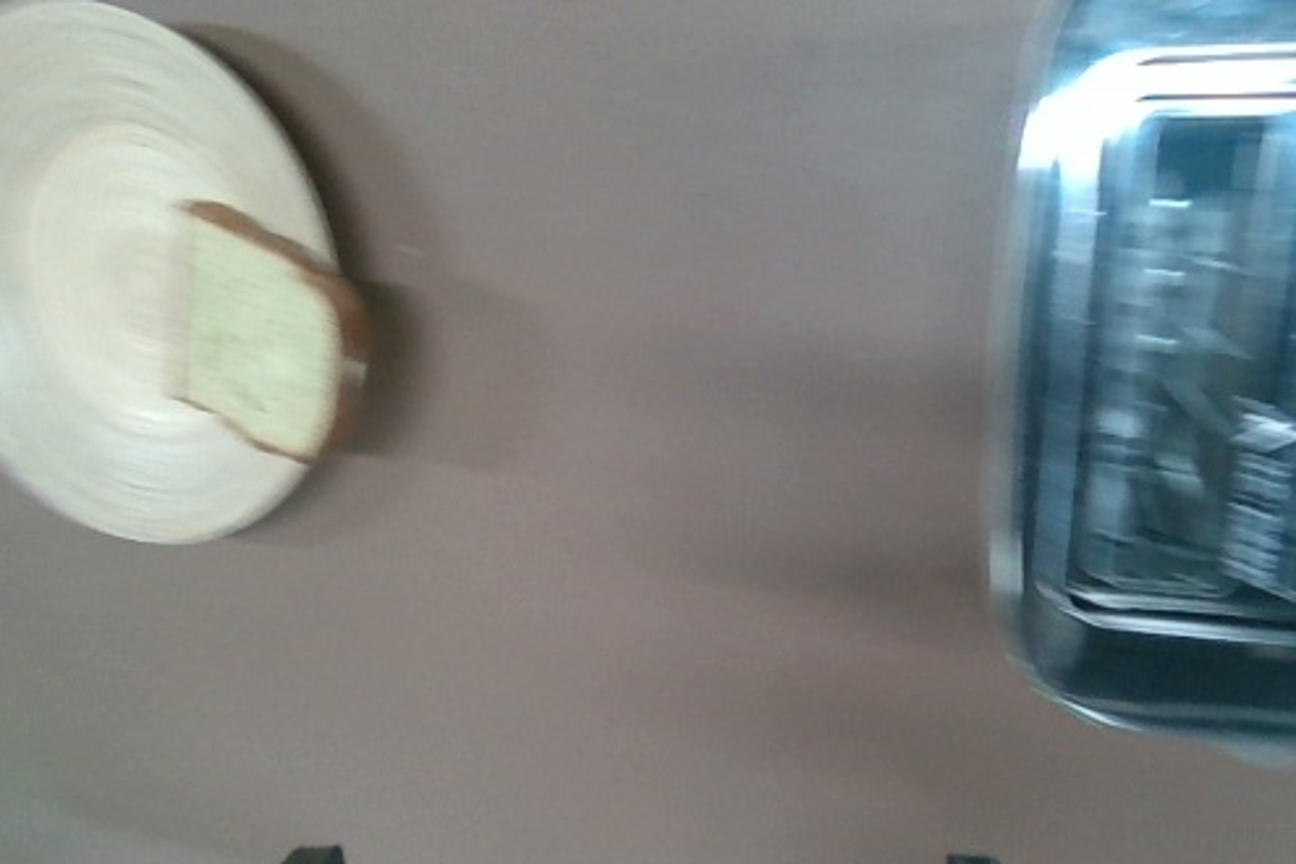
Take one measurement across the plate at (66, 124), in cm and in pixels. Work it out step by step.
Physical span ≈ 30.2 cm
Opposite edges: (69, 517), (137, 17)
Span in the image = √((137 − 69)² + (517 − 17)²) = 505 px
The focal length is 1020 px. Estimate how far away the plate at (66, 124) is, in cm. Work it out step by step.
Distance from the camera = focal length × physical span ÷ span in the image = 1020 × 30.2 ÷ 505 = 61.0 cm
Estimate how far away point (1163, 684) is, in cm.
32.3
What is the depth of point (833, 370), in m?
0.510
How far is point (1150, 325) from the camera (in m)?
0.304
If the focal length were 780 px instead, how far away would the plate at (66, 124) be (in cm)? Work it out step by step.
Distance from the camera = focal length × physical span ÷ span in the image = 780 × 30.2 ÷ 505 = 46.6 cm
